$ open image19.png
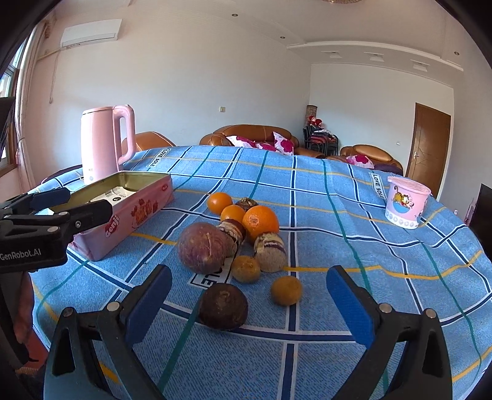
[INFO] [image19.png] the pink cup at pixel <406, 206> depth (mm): 262
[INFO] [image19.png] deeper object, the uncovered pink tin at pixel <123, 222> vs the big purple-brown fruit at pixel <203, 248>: uncovered pink tin
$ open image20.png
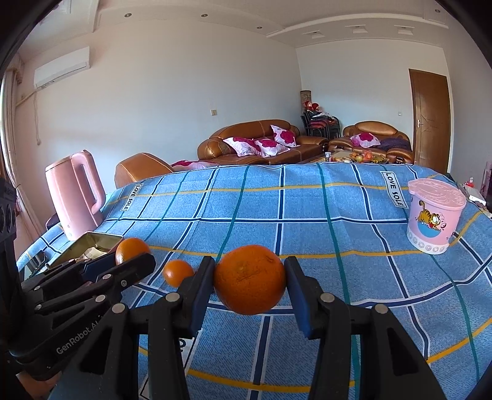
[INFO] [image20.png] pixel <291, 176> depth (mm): 358
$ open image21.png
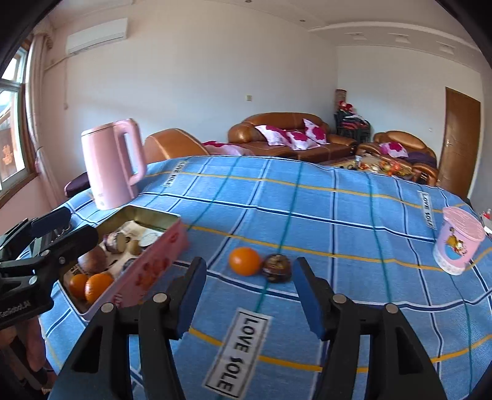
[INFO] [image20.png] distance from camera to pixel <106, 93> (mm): 1433
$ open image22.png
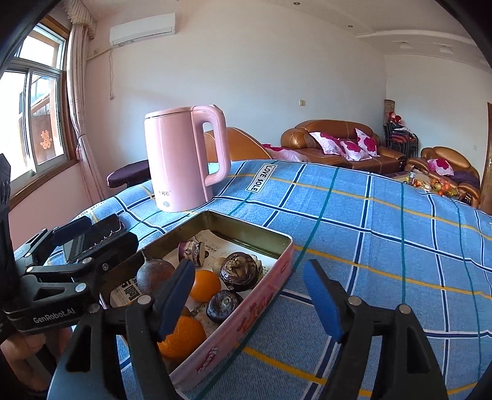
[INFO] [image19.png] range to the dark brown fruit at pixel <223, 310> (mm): 116
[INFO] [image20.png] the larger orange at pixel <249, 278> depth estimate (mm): 99
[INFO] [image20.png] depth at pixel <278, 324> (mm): 150
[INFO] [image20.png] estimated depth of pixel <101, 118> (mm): 1503
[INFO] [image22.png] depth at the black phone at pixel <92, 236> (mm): 286
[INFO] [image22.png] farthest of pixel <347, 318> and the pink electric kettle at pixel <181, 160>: pink electric kettle at pixel <181, 160>
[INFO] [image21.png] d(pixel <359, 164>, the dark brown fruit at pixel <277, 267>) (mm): 1694
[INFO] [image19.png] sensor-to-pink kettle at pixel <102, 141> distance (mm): 369
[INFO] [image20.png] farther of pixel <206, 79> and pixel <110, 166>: pixel <206, 79>
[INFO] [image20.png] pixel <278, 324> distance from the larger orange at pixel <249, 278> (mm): 88
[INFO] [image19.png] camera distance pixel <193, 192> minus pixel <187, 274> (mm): 183
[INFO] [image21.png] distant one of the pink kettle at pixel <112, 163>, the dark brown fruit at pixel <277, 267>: pink kettle
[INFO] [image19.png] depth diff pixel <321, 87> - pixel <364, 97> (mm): 616
